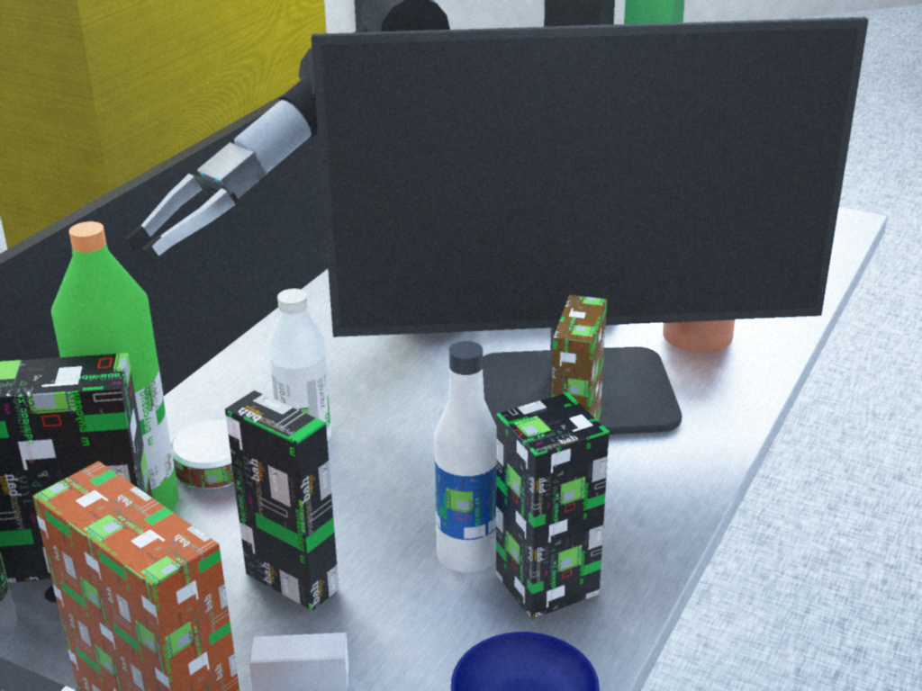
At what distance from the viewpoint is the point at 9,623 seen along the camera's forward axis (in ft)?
3.793

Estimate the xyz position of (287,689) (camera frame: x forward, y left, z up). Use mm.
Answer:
(1091, 147, -292)

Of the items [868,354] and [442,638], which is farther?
[868,354]

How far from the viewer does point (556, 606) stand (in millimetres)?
1176

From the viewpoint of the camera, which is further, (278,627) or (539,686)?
(278,627)

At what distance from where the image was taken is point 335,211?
1.338 m

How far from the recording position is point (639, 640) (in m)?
1.145

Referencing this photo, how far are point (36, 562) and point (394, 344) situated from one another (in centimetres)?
53.2

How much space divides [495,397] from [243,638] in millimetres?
439

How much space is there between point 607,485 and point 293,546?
1.168ft

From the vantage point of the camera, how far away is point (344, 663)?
1.078 metres

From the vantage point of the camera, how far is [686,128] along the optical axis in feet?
4.317

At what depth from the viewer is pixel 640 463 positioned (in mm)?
1368

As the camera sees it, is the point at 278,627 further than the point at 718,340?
No

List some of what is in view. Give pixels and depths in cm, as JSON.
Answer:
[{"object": "can", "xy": [203, 455], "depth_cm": 132.9}]

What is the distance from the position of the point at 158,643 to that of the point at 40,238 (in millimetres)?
758

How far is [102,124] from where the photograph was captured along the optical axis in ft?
7.459

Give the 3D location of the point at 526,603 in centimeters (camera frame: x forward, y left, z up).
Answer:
(116.9, -5.9, -23.5)
